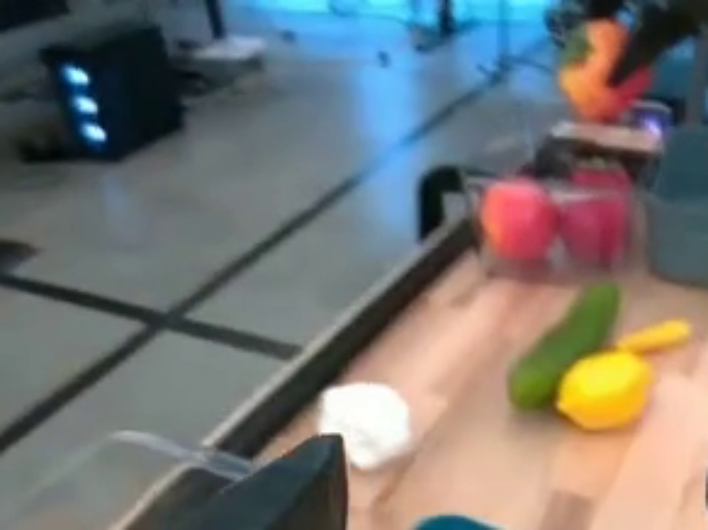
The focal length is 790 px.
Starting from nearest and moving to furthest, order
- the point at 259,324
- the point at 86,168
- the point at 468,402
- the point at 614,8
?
the point at 468,402 → the point at 614,8 → the point at 259,324 → the point at 86,168

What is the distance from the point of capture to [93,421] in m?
1.994

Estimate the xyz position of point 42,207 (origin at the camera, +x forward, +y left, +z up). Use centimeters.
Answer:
(326.7, 119.6, 21.2)

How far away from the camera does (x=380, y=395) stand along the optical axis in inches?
20.07

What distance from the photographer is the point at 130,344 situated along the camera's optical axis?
2.304 meters

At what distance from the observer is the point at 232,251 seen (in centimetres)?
275.8

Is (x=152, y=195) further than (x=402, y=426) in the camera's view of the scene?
Yes

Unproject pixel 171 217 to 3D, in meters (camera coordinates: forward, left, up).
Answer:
(3.072, 0.667, 0.168)

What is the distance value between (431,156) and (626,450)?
9.465 feet

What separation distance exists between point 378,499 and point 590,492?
0.134 metres

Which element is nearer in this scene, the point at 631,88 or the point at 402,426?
the point at 402,426

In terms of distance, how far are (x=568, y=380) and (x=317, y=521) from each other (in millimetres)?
458

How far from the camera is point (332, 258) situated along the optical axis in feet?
8.566

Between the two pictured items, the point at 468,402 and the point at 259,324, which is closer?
the point at 468,402

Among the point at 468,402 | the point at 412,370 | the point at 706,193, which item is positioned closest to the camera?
the point at 468,402

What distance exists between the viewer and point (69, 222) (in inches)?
122.97

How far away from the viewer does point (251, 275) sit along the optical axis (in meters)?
2.575

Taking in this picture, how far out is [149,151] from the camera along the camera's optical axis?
371.8 cm

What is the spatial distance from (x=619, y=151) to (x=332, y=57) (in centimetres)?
407.4

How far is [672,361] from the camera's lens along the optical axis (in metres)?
0.578

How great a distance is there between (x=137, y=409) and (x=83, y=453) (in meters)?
1.666

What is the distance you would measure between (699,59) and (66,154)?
2.792 meters

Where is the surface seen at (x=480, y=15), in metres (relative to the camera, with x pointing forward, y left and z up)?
(5.036, -0.805, 1.555)
